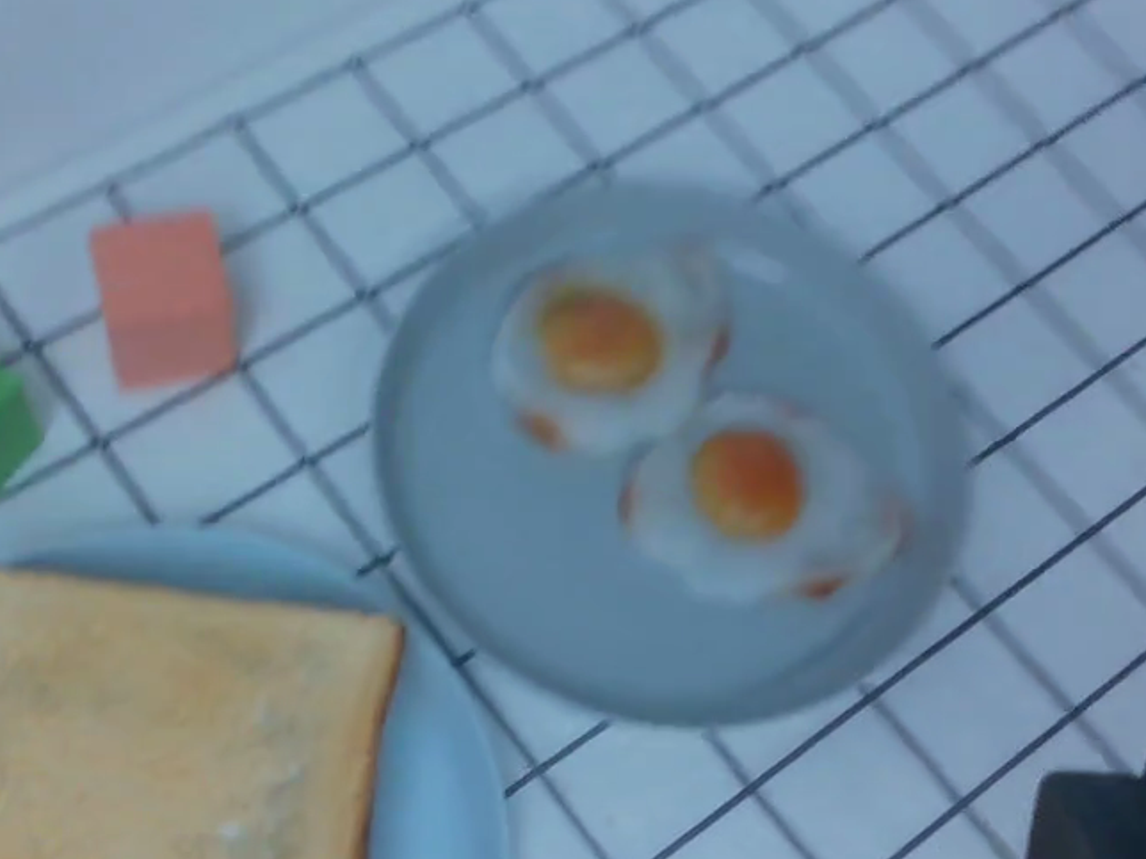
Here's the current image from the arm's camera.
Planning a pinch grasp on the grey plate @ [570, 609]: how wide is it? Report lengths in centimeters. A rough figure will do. 20 centimeters
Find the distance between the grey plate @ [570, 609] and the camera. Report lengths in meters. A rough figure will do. 0.51 meters
